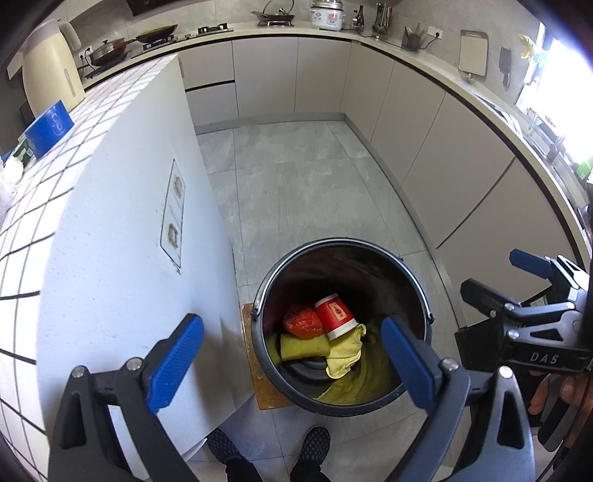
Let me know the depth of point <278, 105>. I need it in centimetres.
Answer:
Close to 144.8 centimetres.
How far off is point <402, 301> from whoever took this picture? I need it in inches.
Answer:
The camera is 12.2 inches from point <402, 301>.
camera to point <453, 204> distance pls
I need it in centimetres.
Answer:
Somewhere near 80.4 centimetres.
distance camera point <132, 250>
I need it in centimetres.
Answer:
It's roughly 18.8 centimetres from the lens.
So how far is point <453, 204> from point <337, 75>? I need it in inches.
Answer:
I get 49.0 inches.
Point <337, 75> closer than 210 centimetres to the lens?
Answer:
yes
